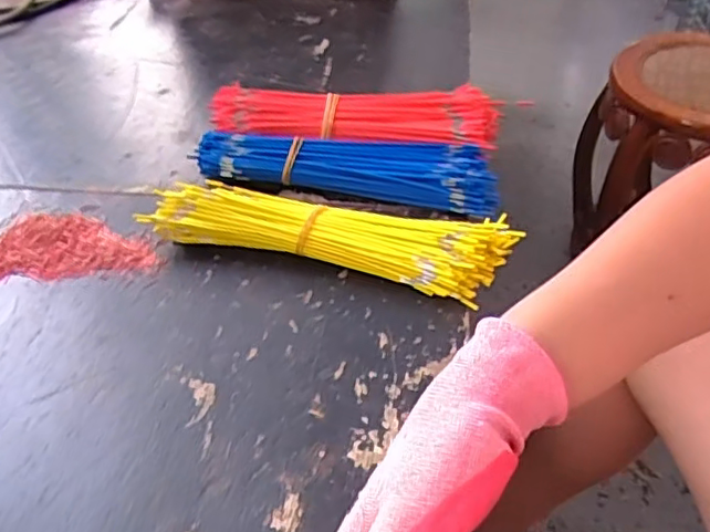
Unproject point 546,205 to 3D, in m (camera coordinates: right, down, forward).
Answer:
(0.409, -0.128, 1.421)

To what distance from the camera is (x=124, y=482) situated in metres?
0.38

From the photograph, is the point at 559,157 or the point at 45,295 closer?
the point at 45,295

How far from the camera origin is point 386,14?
0.82 m

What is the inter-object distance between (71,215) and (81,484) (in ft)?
0.82

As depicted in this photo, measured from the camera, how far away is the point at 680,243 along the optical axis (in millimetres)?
302

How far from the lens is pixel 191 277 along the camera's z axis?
1.645 ft

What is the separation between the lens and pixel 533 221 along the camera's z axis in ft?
4.55

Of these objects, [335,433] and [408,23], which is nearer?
[335,433]

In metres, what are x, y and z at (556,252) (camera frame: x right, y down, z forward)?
(0.405, -0.026, 1.335)

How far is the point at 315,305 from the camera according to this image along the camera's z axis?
472mm

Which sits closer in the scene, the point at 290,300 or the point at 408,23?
the point at 290,300

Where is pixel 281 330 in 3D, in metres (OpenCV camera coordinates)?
(-0.049, 0.044, 0.455)

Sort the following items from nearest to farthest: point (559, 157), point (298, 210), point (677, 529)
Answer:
point (298, 210) < point (677, 529) < point (559, 157)

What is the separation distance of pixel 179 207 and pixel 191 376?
144 mm

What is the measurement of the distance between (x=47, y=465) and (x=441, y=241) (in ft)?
0.94

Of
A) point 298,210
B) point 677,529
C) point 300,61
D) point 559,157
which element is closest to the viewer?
point 298,210

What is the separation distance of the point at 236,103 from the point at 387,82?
0.19m

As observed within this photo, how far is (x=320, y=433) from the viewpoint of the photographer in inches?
15.47

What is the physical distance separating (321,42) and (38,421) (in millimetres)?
522

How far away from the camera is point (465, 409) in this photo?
0.26 meters

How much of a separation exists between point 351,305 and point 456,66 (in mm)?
388

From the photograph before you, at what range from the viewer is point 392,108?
600mm
